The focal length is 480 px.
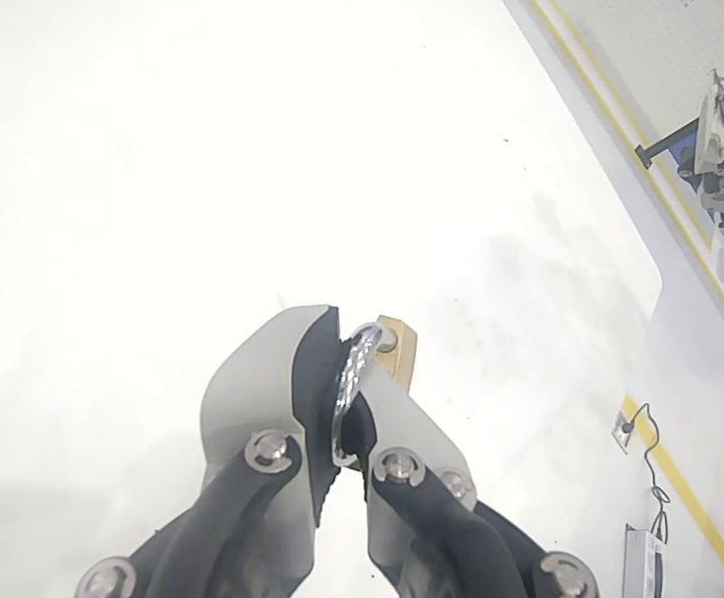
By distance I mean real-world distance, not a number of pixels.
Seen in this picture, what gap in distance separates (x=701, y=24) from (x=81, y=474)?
322.4 cm

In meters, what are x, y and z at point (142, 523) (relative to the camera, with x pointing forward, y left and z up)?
(0.212, 0.104, -0.106)

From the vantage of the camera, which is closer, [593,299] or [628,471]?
[593,299]

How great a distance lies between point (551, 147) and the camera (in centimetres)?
64.0

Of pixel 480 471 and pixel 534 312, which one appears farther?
pixel 534 312

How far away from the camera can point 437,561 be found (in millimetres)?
70

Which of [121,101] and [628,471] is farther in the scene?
[628,471]

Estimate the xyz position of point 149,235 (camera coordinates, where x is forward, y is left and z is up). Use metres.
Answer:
(0.268, 0.119, 0.036)

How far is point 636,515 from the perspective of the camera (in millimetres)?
1560

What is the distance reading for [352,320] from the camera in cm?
33.1

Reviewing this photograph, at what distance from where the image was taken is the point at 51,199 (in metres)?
0.24

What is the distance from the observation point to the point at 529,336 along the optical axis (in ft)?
1.49

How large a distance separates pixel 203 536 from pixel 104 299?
20.7 centimetres

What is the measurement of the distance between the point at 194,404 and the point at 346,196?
7.85 inches

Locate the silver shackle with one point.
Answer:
(353, 360)

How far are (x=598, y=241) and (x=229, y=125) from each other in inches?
19.79

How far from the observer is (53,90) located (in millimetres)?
265

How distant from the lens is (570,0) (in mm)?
2740
